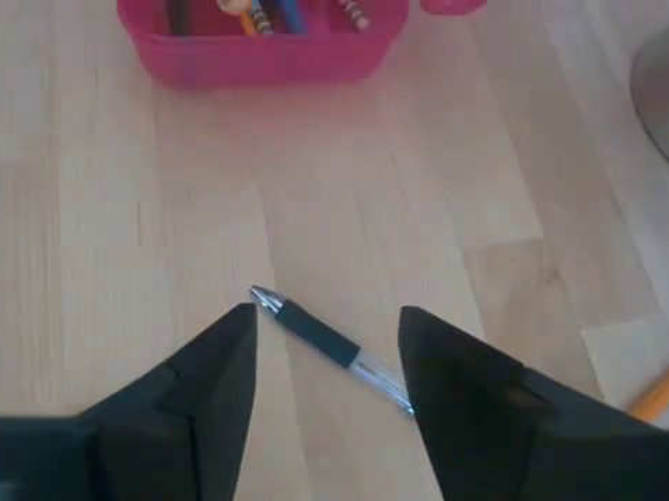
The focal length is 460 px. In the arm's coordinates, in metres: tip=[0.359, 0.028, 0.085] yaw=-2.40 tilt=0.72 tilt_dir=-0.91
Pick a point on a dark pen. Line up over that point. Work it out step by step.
Dark pen: pixel (339, 349)
Going straight down, the gripper lands at: (293, 369)
Error right in the picture ≈ 0.019 m
Error up in the picture ≈ 0.009 m
Picture right, in the arm's axes = (cos(yaw), sin(yaw)) = (cos(-2.40), sin(-2.40)) = (-0.737, -0.675)
Picture up, in the arm's axes = (-sin(yaw), cos(yaw)) = (0.675, -0.737)
Move = error right × picture right + error up × picture up = 0.019 × (-0.737, -0.675) + 0.009 × (0.675, -0.737) = (-0.008, -0.019) m
Target = tip + move = (0.359, 0.028) + (-0.008, -0.019) = (0.351, 0.009) m
Length of the move = √((-0.008)² + (-0.019)²) = 0.021 m
Lined up before moving (within 0.02 m)? 0.021 ≥ 0.02, so no
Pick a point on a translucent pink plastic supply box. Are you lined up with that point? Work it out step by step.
Translucent pink plastic supply box: pixel (219, 58)
Going straight down, the gripper lands at: (293, 369)
Error right in the picture ≈ -0.039 m
Error up in the picture ≈ 0.140 m
Picture right, in the arm's axes = (cos(yaw), sin(yaw)) = (cos(-2.40), sin(-2.40)) = (-0.737, -0.675)
Picture up, in the arm's axes = (-sin(yaw), cos(yaw)) = (0.675, -0.737)
Move = error right × picture right + error up × picture up = -0.039 × (-0.737, -0.675) + 0.140 × (0.675, -0.737) = (0.123, -0.077) m
Target = tip + move = (0.359, 0.028) + (0.123, -0.077) = (0.482, -0.049) m
Length of the move = √(0.123² + (-0.077)²) = 0.145 m
Lined up (within 0.02 m)? 0.145 ≥ 0.02, so no
